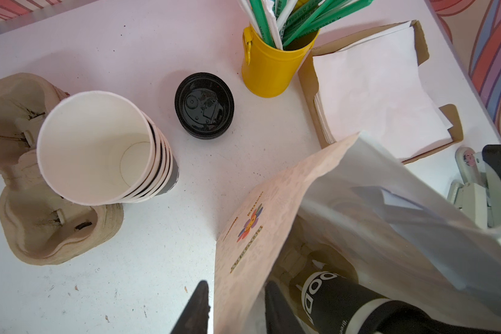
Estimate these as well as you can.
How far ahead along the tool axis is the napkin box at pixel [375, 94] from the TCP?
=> 0.309 m
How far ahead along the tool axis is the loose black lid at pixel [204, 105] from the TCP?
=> 0.281 m
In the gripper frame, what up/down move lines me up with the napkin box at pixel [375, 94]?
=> 0.052 m up
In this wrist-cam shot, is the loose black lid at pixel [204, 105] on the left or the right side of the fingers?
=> left
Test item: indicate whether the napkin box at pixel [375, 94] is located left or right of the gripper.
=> right
